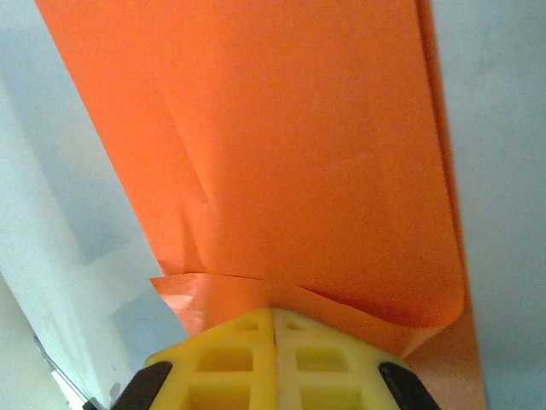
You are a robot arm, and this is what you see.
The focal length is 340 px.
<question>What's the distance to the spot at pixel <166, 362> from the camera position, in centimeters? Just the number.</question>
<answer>6.4</answer>
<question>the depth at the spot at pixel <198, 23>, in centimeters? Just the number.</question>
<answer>6.7</answer>
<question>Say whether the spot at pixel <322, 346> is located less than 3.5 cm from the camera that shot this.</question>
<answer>No</answer>
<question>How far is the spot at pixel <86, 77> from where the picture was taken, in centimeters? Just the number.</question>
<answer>10.2</answer>
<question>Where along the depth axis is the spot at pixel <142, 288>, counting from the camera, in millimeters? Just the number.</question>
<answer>146</answer>
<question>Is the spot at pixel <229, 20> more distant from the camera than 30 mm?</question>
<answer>Yes</answer>
